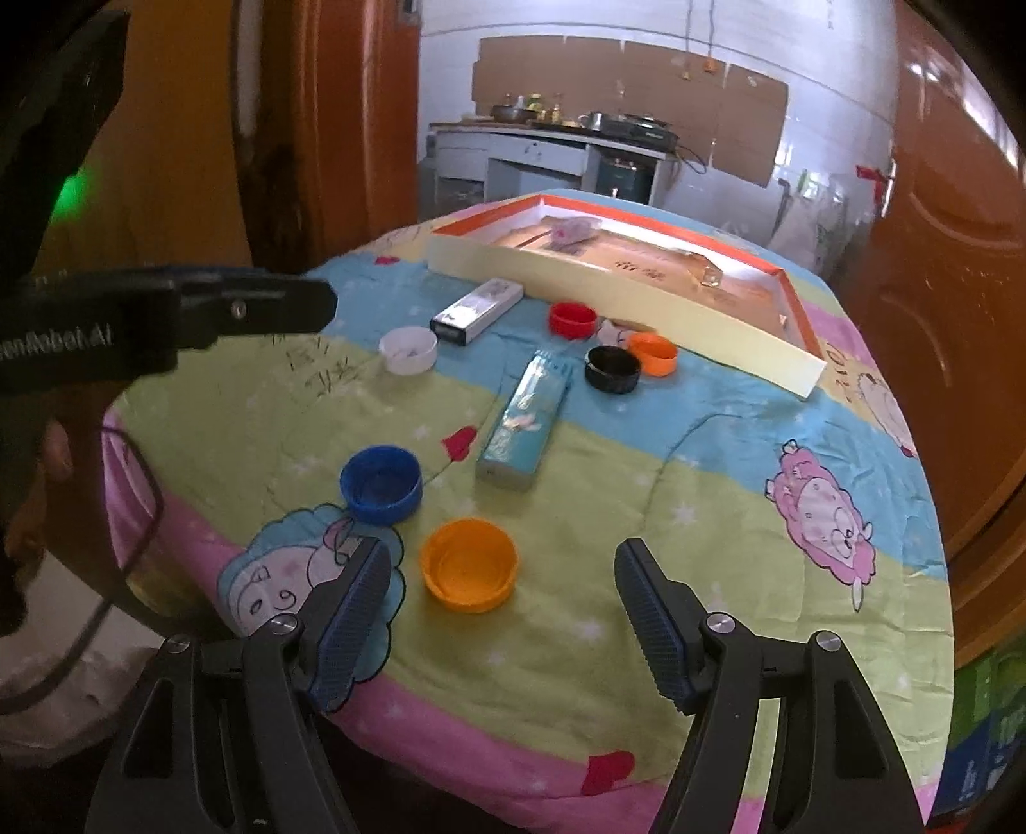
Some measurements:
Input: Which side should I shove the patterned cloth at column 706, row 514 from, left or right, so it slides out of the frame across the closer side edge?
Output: left
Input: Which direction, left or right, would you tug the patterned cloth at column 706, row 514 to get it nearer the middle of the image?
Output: left
